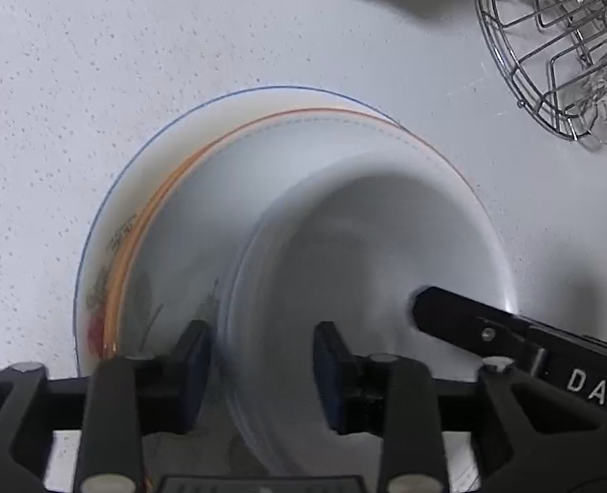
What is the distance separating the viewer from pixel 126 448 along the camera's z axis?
7.0 cm

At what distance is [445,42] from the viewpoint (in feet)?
1.072

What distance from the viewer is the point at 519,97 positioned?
35.7cm

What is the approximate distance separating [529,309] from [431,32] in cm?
19.7

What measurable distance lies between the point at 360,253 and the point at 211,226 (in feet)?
0.177

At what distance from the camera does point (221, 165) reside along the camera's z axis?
18.0 cm

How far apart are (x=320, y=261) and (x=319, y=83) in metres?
0.127

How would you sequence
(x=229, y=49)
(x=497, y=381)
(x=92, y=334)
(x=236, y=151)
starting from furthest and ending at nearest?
(x=229, y=49) → (x=236, y=151) → (x=92, y=334) → (x=497, y=381)

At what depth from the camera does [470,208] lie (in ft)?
0.586

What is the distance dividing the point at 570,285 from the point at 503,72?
0.545 ft

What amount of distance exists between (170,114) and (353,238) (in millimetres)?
105

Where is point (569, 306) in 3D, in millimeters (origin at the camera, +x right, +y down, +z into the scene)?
(200, 47, 355)

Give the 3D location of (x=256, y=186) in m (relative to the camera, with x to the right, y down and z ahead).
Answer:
(-0.017, -0.022, 0.186)

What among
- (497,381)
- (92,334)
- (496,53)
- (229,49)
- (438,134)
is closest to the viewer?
(497,381)

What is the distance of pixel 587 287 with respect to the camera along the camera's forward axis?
0.372 m

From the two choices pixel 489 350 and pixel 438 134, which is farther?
pixel 438 134

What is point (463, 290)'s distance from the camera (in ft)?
0.639

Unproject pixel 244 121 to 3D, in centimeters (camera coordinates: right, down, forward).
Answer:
(-2.2, -4.6, 19.0)

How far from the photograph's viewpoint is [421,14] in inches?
12.58

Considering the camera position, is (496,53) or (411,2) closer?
(411,2)

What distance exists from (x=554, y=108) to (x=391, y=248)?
26.1cm

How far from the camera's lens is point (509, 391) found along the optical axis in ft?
0.294
